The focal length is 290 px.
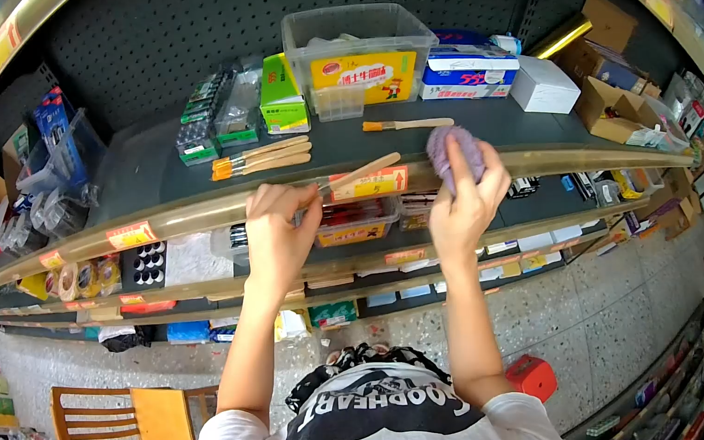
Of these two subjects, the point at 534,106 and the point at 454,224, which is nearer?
the point at 454,224

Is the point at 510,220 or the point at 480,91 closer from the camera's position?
the point at 480,91

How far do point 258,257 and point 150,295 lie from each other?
1.815ft

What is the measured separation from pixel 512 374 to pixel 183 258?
173.0 cm

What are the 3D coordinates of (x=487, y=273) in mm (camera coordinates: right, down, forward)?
(700, 264, 1333)

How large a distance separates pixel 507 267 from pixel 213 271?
1.422 meters

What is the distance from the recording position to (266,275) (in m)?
0.287

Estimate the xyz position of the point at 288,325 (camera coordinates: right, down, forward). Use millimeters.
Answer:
(-258, 430, 1089)

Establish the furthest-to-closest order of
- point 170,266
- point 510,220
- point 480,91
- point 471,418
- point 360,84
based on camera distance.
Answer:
point 510,220
point 170,266
point 480,91
point 360,84
point 471,418

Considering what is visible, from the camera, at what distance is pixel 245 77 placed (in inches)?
17.65

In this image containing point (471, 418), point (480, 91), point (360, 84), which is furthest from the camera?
point (480, 91)

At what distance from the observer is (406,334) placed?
4.567ft

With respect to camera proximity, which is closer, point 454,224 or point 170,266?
point 454,224

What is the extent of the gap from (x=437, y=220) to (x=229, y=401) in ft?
1.159

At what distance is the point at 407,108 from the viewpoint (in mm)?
401

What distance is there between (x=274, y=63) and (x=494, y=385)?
1.864 ft

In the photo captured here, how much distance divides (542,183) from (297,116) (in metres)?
0.707

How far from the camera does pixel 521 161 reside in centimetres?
35.7

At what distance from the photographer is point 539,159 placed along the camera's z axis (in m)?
0.354

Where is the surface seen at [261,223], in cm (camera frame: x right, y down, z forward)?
(-8.9, 0.3, 27.1)

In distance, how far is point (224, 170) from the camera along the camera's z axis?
0.343 meters

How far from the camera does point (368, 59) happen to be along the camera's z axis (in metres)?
0.322

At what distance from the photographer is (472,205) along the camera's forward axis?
0.276 meters
